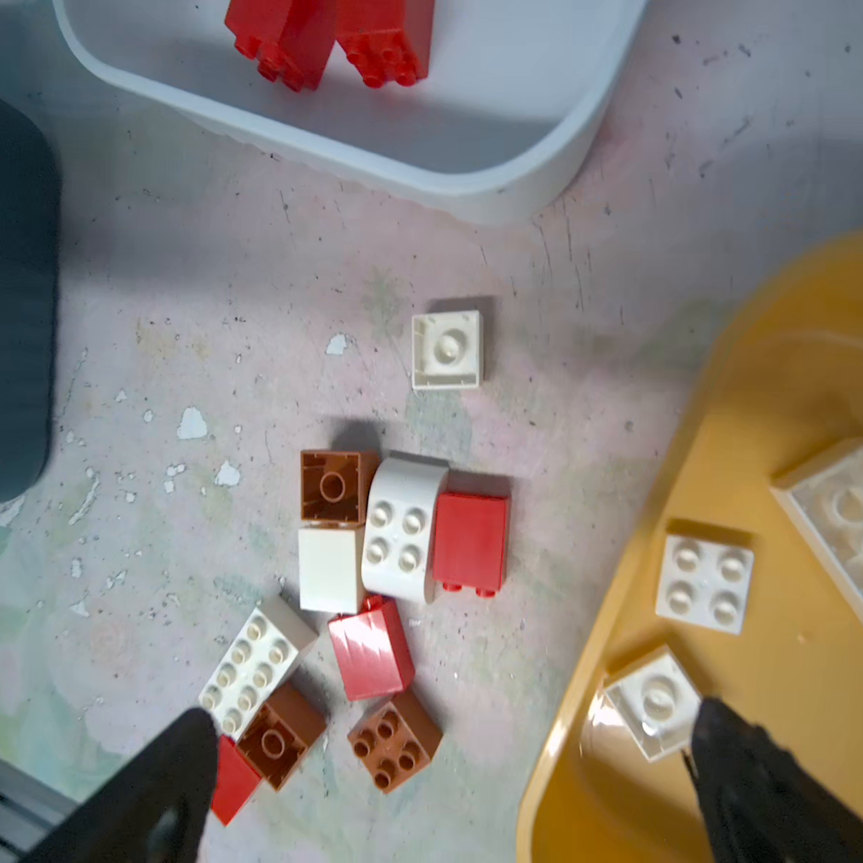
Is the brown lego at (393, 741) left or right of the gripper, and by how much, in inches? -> The horizontal offset in the image from the tool tip to the brown lego at (393, 741) is 0.9in to the left.
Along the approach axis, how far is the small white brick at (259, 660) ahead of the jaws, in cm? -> The remaining forward travel before the fingers are even with the small white brick at (259, 660) is 11.6cm.
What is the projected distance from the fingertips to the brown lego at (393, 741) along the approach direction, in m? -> Measured along the approach axis, the fingertips are short of the brown lego at (393, 741) by 0.086m.
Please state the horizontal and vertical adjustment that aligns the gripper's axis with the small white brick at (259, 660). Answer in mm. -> The alignment correction needed for the small white brick at (259, 660) in the tool frame is 93mm to the left and 114mm down.
